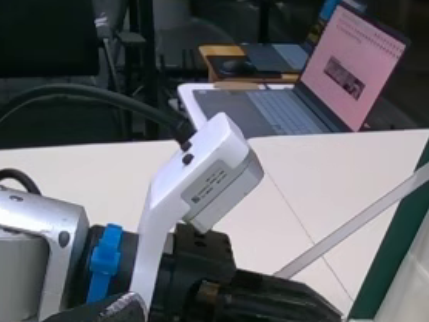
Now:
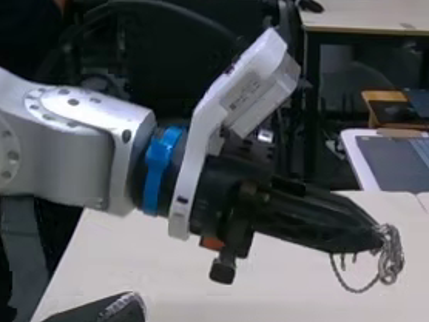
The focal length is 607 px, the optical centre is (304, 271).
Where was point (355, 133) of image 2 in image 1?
[192, 87]
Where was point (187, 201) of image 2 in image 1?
moved
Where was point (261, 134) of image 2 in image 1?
moved
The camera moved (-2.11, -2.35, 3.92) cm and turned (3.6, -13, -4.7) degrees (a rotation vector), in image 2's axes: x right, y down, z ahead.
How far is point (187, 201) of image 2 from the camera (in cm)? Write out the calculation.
Same point in image 1: it moved, so can't triangulate
Depth by eye ≈ 29.5 cm
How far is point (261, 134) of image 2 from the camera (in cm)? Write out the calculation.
Same point in image 1: it moved, so can't triangulate
Depth by eye ≈ 31.1 cm
